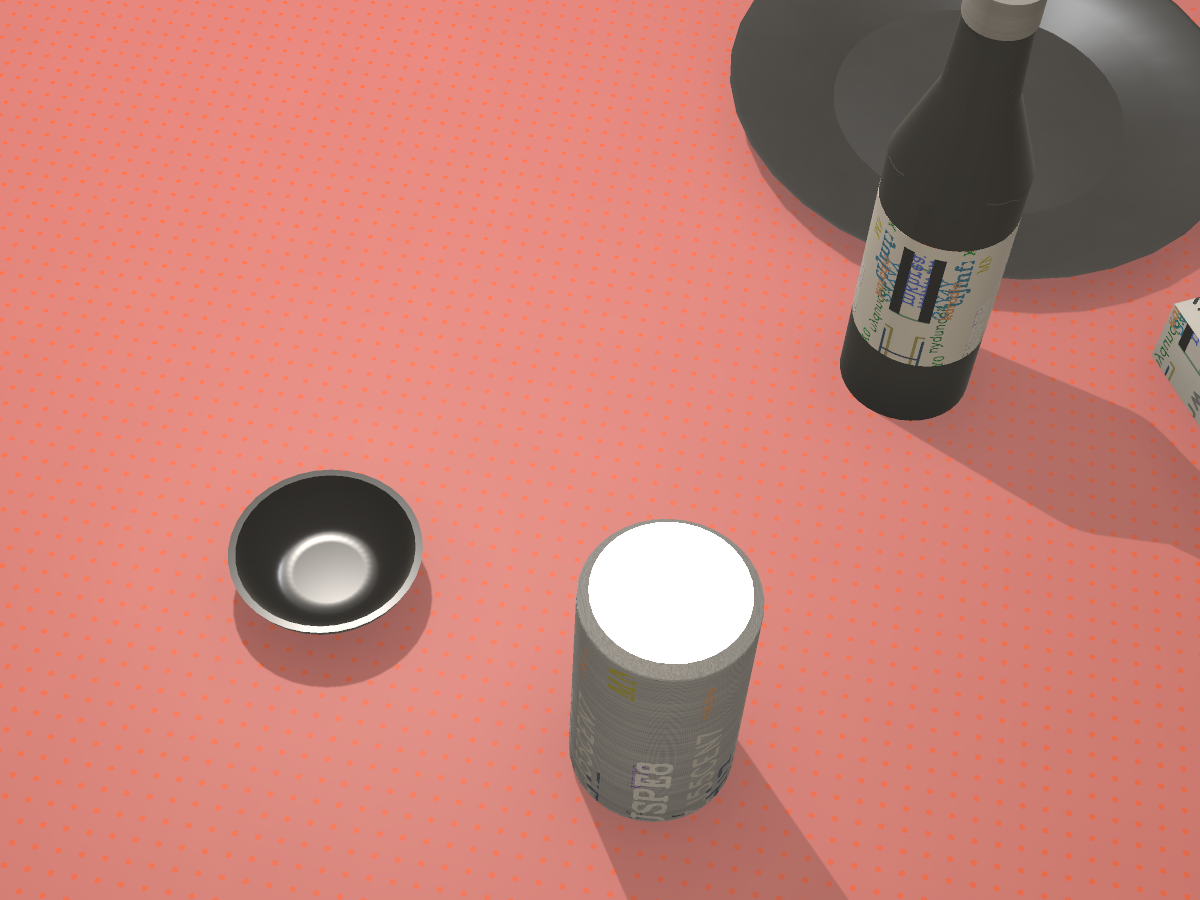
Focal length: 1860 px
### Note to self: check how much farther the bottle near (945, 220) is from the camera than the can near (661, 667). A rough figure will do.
4 inches behind.

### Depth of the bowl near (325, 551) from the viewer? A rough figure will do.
Its depth is about 31 inches.

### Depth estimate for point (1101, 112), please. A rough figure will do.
Point (1101, 112) sits about 38 inches away.

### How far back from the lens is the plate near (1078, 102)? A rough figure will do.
I'd say 38 inches.

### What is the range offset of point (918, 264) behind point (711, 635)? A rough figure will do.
5 inches.

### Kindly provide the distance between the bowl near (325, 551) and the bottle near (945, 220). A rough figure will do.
It comes to 12 inches.

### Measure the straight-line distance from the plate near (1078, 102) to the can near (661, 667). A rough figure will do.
~19 inches

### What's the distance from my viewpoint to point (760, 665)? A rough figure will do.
About 30 inches from the camera.

